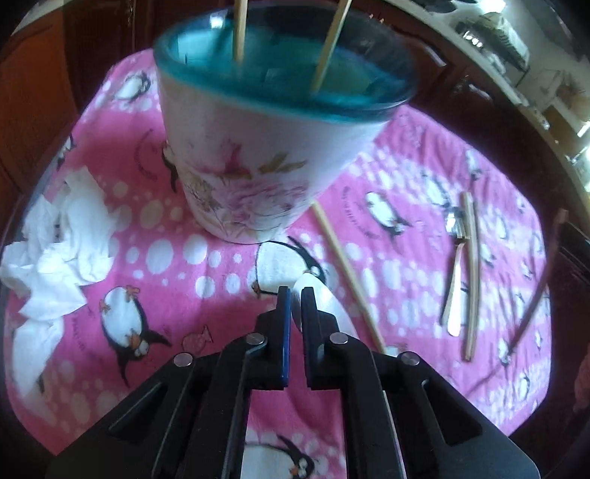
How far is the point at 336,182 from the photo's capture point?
206mm

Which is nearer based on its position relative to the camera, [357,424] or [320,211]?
[357,424]

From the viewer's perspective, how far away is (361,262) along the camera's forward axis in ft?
0.568

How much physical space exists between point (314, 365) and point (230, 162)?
7.7cm

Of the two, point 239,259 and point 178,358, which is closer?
point 178,358

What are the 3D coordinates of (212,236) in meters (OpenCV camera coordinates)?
(-0.055, -0.002, 0.149)

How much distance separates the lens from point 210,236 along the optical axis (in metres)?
0.148

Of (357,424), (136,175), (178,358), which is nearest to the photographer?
(357,424)

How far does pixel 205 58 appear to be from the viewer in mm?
88

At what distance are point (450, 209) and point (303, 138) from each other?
0.268 m

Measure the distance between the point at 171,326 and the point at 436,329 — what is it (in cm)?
20.3

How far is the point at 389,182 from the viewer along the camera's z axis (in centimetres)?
22.9

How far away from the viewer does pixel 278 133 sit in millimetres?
66

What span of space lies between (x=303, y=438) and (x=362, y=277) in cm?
12.1

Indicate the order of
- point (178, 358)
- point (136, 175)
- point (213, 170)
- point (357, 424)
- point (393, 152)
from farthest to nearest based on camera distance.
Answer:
point (393, 152) > point (136, 175) > point (213, 170) > point (178, 358) > point (357, 424)

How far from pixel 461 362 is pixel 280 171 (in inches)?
8.95

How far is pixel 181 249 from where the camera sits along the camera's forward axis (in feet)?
0.451

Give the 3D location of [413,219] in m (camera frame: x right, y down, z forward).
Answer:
(0.122, -0.021, 0.215)

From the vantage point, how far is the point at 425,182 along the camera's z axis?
0.821 ft

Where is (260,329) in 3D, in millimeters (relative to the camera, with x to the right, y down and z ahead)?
(-14, 36, 87)

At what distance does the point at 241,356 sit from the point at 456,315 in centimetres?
21.0

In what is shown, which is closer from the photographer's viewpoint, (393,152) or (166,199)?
(166,199)

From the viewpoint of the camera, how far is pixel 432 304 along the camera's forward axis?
175 mm
